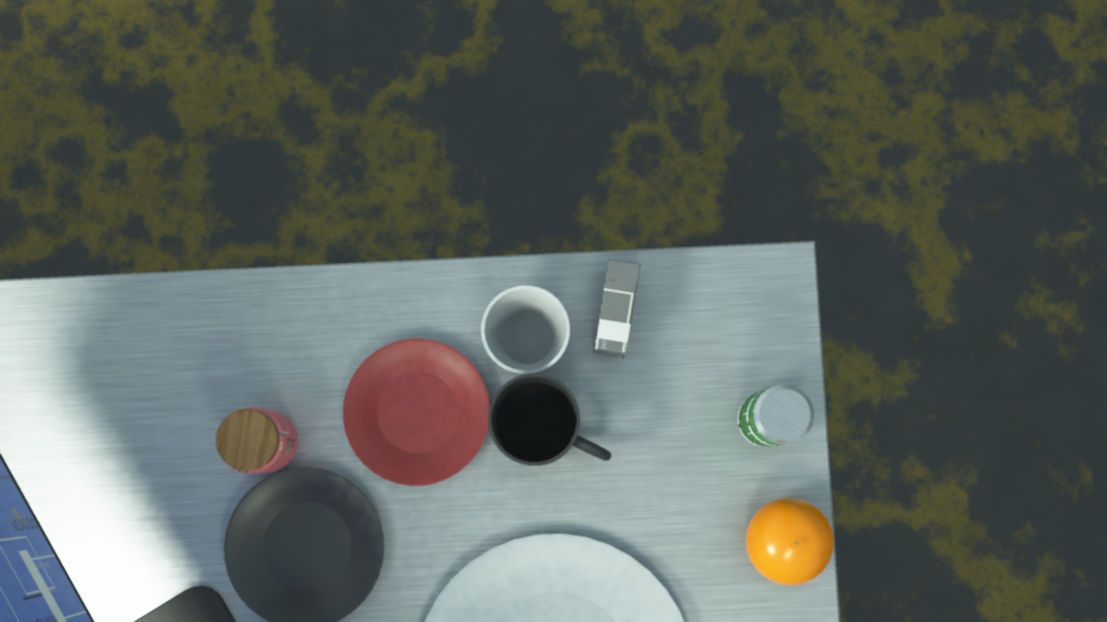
How broad is the cup @ x=525, y=329 in m? Digits only. 0.08
depth of the box
Measure in m. Digits only. 1.42
The plate @ x=416, y=412: how wide in m? Digits only. 0.14
Find the depth of the mug @ x=537, y=421. Measure in m. Digits only. 1.48
